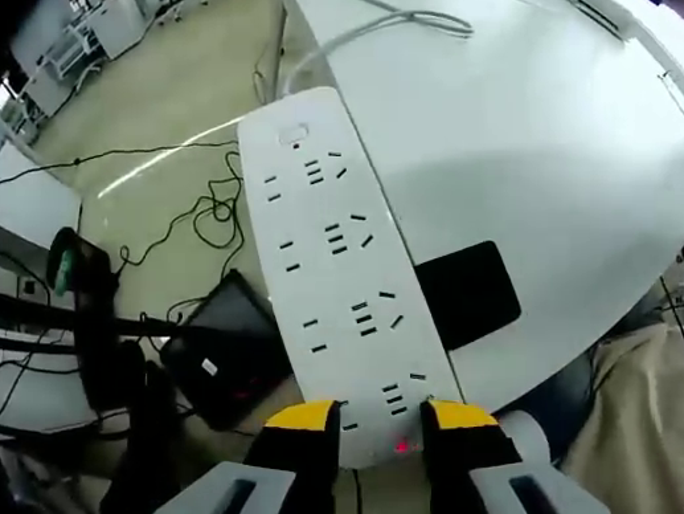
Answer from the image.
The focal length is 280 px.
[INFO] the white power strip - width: 71 mm
